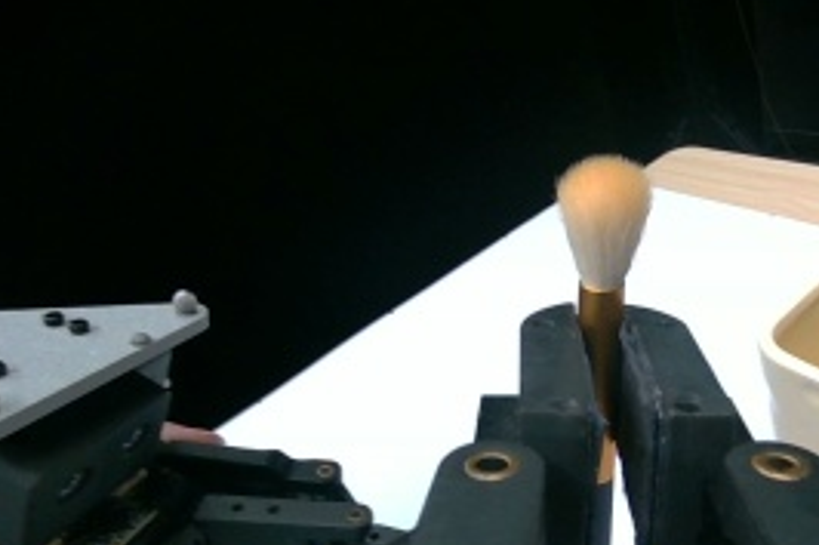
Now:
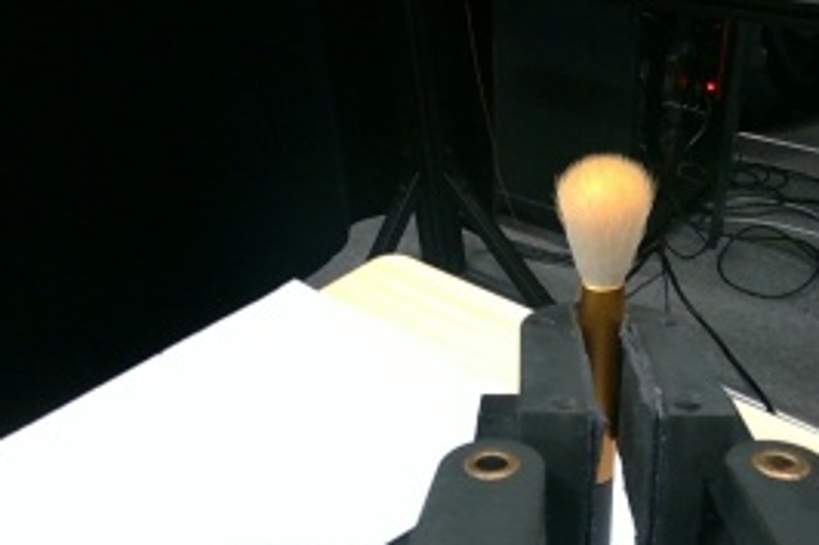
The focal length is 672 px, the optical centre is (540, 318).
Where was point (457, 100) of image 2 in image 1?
[717, 39]
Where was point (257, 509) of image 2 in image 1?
hidden
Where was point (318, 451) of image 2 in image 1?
[646, 281]
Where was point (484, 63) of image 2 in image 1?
out of view
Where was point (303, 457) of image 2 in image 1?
[634, 287]
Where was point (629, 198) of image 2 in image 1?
moved
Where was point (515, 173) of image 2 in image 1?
[784, 105]
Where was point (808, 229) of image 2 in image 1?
out of view
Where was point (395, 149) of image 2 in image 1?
[661, 99]
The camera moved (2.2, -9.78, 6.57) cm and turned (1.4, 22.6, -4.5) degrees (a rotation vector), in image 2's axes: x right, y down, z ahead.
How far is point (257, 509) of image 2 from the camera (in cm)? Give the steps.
Same point in image 1: hidden, so can't triangulate
Depth ~ 37.7 cm
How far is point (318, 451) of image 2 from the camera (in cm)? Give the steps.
Same point in image 1: (646, 281)
Lens distortion: small
Corrected for the turn = (646, 281) rotated by (-1.4, -22.6, 4.5) degrees = (379, 295)
Parallax in y = 295 - 451 = -156 px
Pixels from centre = 295 - 318 = -23 px
Depth = (focal length * move down - pixels from centre * move ahead) / parallax = (672 * (-9.78) - (-23) * 6.57) / (-156) = (-6572.16 - (-151.11)) / (-156) = -6421.05 / (-156) = 41.2 cm
